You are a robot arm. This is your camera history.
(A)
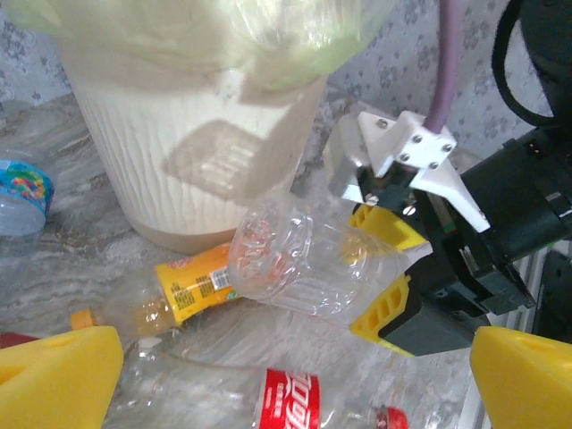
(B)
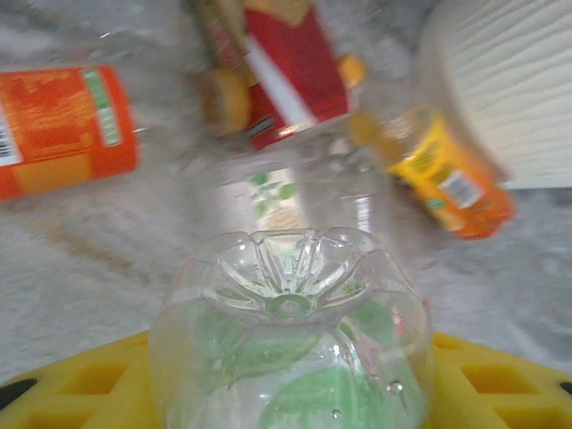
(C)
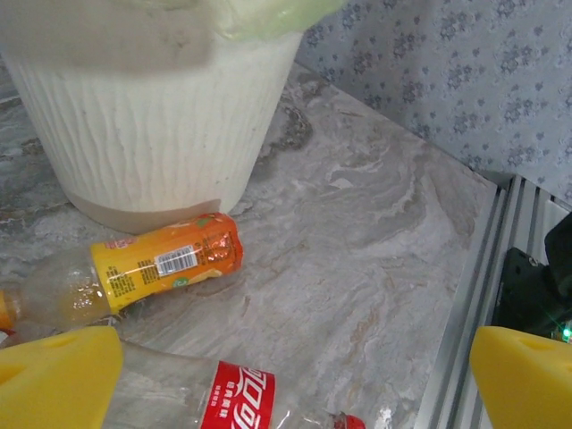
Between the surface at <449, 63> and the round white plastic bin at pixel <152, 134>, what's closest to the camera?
The round white plastic bin at pixel <152, 134>.
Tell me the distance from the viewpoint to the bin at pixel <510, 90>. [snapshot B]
Approx. 10.5 inches.
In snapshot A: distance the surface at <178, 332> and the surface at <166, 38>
Approx. 10.7 inches.
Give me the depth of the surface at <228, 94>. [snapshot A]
Approx. 9.4 inches.
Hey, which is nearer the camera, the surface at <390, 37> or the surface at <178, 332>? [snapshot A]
The surface at <178, 332>.
